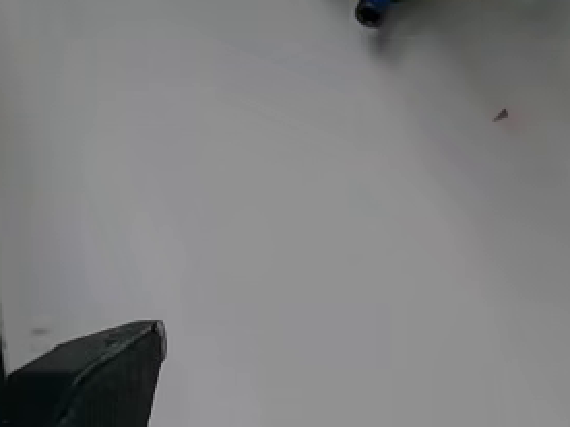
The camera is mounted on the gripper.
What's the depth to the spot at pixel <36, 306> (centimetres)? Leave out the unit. 23.5
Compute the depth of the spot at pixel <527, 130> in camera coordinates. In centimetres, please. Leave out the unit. 26.1
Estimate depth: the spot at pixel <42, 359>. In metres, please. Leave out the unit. 0.083
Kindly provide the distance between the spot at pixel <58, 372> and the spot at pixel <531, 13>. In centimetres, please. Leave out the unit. 25.0
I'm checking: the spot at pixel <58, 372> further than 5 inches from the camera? No
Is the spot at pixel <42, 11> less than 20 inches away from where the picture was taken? Yes
